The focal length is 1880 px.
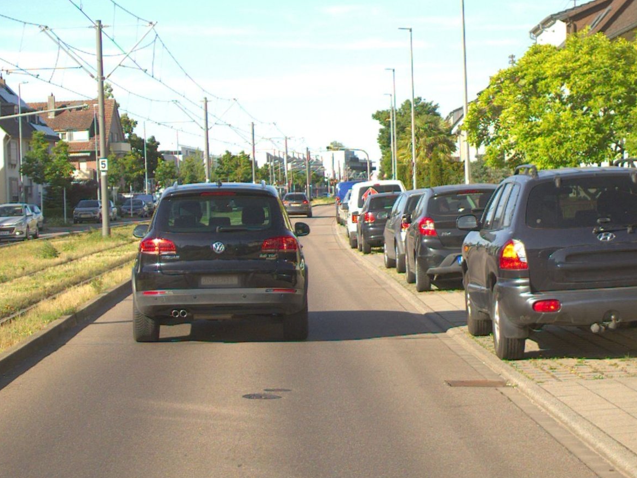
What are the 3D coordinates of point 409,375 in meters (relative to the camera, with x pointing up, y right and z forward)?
(-1.17, 0.79, 16.24)

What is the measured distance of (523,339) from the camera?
16.4m

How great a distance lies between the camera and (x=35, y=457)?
11211mm

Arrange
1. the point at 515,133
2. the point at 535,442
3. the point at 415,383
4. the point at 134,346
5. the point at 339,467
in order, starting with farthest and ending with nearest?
the point at 515,133
the point at 134,346
the point at 415,383
the point at 535,442
the point at 339,467

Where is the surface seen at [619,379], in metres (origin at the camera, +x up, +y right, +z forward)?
(-1.13, 2.45, 15.34)

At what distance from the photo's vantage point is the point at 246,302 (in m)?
18.5

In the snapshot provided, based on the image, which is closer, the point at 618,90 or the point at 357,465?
the point at 357,465

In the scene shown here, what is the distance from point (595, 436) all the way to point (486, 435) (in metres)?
0.74

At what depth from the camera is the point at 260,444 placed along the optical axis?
11.9m

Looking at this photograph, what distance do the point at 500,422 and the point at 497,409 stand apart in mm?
775

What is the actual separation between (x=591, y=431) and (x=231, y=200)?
24.1ft

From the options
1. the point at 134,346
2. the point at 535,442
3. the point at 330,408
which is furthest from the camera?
the point at 134,346

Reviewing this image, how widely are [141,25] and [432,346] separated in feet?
143

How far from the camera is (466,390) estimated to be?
49.5 feet

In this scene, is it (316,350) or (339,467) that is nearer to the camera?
(339,467)

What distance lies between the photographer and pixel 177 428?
12.7 metres

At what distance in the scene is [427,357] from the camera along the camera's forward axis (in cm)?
1794

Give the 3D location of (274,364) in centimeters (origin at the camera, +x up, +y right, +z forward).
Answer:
(-115, -41, 1735)

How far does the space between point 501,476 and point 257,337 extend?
33.8 feet

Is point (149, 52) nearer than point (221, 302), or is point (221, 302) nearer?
point (221, 302)

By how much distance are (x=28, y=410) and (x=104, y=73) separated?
4806 cm

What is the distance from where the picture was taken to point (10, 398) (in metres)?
14.5

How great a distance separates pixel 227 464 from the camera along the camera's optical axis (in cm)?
1098
